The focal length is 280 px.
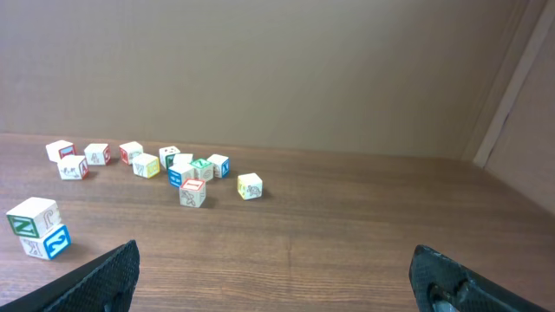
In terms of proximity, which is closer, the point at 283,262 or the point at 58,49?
the point at 283,262

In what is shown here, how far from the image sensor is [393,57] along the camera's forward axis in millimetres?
577

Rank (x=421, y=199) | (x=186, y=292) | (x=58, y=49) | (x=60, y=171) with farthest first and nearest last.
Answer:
(x=58, y=49), (x=421, y=199), (x=60, y=171), (x=186, y=292)

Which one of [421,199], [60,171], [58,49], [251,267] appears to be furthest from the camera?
[58,49]

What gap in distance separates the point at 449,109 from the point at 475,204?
0.24 metres

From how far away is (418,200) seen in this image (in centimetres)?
48.9

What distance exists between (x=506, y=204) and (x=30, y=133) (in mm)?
965

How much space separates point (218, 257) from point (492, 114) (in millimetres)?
673

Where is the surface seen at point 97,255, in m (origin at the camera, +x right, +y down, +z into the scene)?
(-0.202, 0.114, 0.318)

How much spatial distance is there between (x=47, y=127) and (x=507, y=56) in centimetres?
99.4

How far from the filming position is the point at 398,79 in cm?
59.7

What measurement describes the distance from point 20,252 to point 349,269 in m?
0.37

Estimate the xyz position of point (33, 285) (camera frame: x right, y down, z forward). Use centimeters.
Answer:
(-24.0, 13.0, 27.7)

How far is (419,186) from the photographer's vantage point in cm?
53.5

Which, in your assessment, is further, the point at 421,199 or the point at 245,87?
the point at 245,87

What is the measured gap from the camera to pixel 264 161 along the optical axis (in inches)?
22.52

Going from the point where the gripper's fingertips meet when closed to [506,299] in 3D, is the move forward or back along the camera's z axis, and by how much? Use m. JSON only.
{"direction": "back", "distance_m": 0.035}

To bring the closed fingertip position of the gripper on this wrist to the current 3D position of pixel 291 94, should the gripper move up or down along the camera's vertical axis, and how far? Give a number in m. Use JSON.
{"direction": "up", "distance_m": 0.165}

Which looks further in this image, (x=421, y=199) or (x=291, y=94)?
(x=291, y=94)

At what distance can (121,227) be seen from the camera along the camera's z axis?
0.36 meters

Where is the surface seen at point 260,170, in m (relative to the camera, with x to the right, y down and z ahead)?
(-0.027, 0.029, 0.539)

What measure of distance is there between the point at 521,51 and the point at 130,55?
2.615ft

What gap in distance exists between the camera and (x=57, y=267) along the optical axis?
0.30m

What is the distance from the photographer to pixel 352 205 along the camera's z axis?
17.94 inches

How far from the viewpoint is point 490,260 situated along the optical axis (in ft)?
1.21

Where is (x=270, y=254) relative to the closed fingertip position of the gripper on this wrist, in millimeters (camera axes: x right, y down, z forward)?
(-6, 87, 249)

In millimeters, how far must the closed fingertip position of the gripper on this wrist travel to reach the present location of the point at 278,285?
234
